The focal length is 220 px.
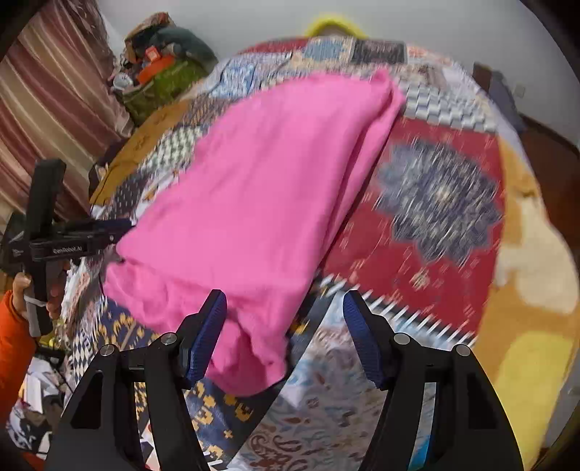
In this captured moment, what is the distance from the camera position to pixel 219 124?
0.287 meters

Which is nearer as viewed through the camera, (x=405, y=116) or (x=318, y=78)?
(x=405, y=116)

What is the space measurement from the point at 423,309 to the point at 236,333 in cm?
12.9

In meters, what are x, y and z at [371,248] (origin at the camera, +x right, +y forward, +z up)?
(0.068, 0.161, -0.006)

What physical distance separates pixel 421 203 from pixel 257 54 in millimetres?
678

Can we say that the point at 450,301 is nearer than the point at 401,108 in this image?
Yes

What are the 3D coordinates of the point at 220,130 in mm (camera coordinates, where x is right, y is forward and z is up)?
(-85, 269, 149)

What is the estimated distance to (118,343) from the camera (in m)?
0.142

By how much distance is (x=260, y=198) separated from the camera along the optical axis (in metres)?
0.179

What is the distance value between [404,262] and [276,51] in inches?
27.43

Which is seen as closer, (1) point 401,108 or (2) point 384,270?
(2) point 384,270

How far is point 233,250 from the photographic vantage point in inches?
6.26

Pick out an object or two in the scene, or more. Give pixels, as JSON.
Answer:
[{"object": "yellow hoop", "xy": [332, 24]}, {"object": "striped curtain", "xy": [54, 108]}]

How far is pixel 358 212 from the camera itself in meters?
0.175

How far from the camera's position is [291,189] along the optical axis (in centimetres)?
17.4

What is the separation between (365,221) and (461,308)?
10.6 centimetres

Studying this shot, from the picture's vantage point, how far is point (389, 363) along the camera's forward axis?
0.062 m

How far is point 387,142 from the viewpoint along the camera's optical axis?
0.588 feet
